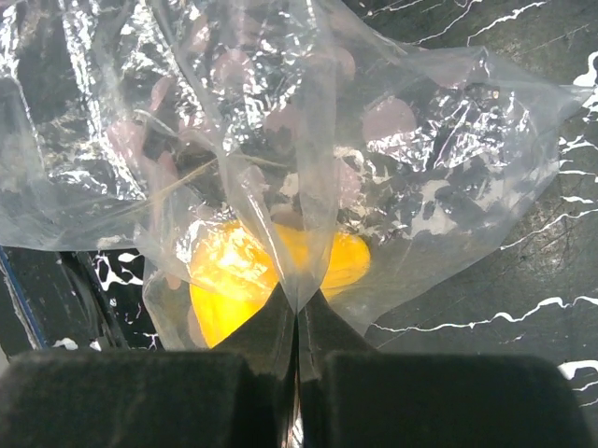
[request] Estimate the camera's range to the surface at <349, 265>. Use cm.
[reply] 19.2 centimeters
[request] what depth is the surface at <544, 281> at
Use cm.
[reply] 19.1 centimeters
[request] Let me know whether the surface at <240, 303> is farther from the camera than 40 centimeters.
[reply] no
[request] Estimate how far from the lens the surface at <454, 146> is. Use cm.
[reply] 18.5 centimeters
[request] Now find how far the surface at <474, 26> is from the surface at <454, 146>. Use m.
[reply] 0.051 meters
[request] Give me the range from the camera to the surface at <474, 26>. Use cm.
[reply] 17.4 centimeters
